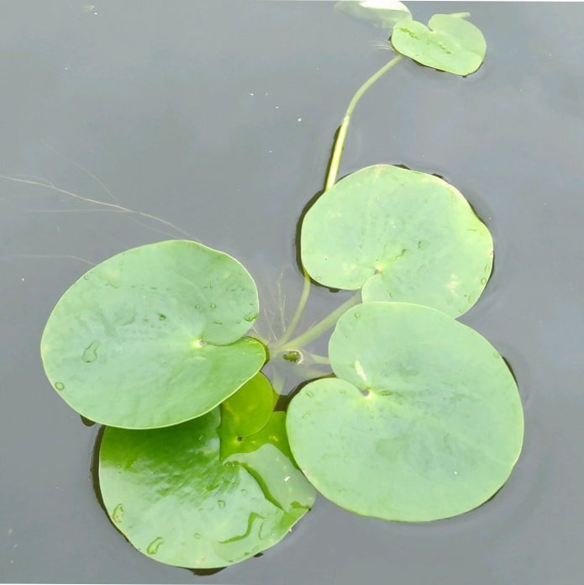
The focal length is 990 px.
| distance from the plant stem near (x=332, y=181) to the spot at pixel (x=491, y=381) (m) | 0.06 |
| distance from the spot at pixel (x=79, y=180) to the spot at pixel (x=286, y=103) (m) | 0.05 |
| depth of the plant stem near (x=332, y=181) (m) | 0.23 |
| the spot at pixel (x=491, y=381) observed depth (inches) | 8 |
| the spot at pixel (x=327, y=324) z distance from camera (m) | 0.21 |
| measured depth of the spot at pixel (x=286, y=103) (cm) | 24 |
